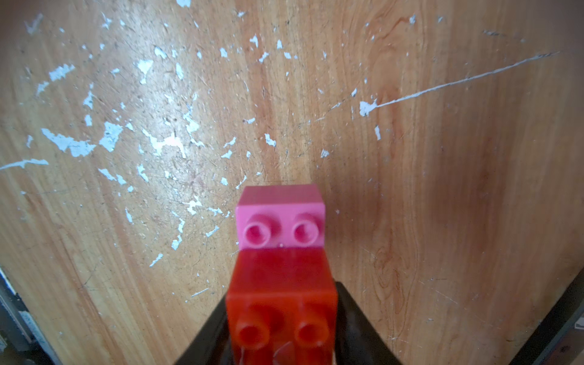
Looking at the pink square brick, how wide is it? 22 mm.
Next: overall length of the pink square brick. 32 mm.
